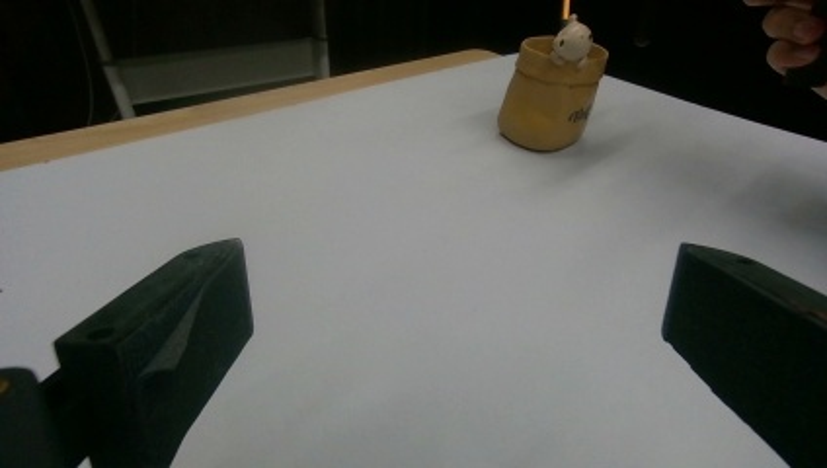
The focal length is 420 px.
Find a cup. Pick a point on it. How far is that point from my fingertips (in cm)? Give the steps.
Where the fingertips would meet: pixel (453, 259), depth: about 11.2 cm
Cup: pixel (551, 92), depth: about 33.6 cm
Ahead = object depth - fingertip depth = 33.6 - 11.2 = 22.4 cm
Right of the fingertips: about 10.0 cm
Down from the fingertips: about -12.0 cm
Distance = sqrt(ahead^2 + right^2 + down^2) = sqrt(22.4^2 + 10.0^2 + (-12.0)^2) = 27.3 cm
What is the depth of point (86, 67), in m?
1.39
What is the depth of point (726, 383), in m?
0.08
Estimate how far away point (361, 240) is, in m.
0.26
